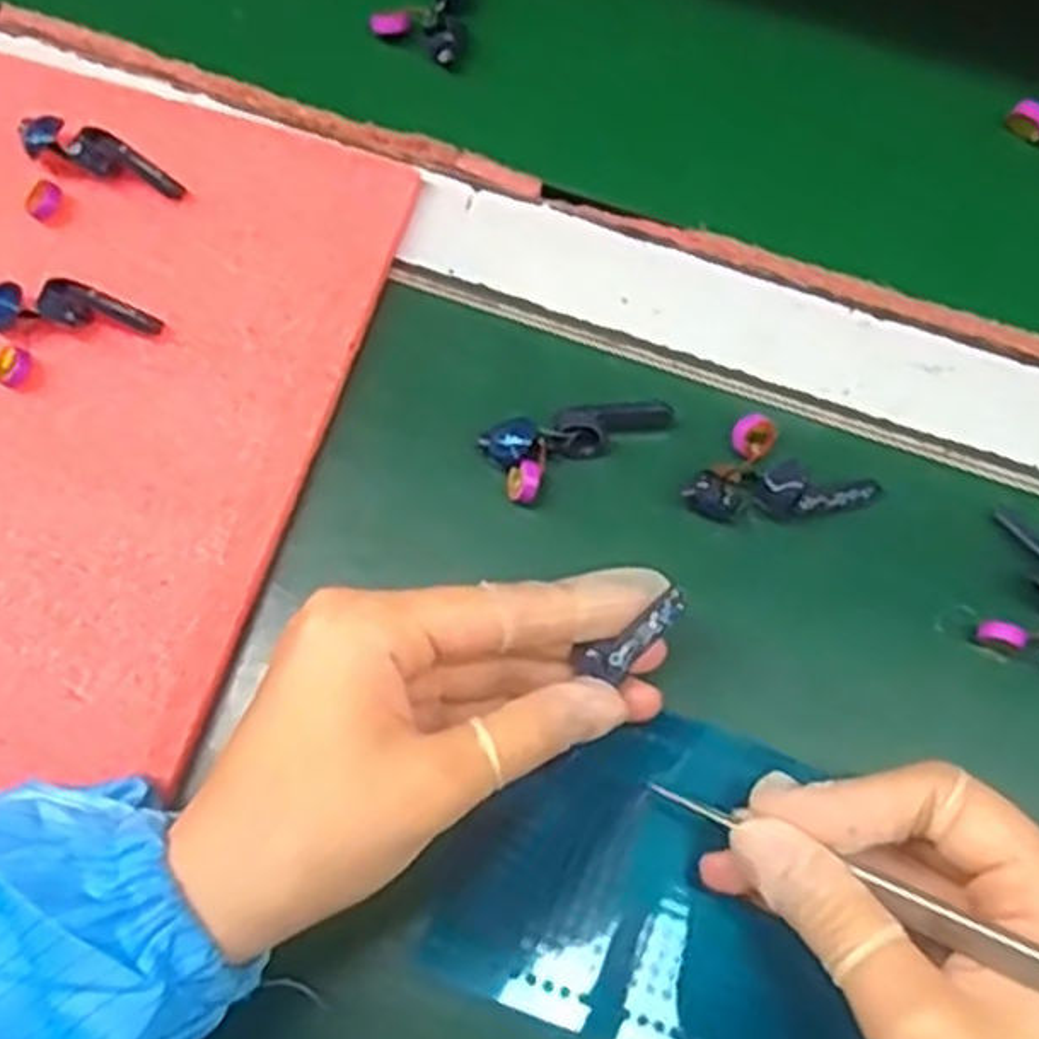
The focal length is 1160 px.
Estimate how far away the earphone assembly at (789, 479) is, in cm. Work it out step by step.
Edge pixels: (680, 491), (882, 491)
Physical size ≈ 5.7 cm
Size in the image = 882 - 680 = 202 px
Distance = focal length × physical size / size in the image = 1160 × 5.7 / 202 = 32.7 cm
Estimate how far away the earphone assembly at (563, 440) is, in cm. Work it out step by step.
Edge pixels: (507, 498), (671, 406)
Physical size ≈ 5.5 cm
Size in the image = √((671 - 507)² + (498 - 406)²) = 188 px
Distance = focal length × physical size / size in the image = 1160 × 5.5 / 188 = 33.9 cm
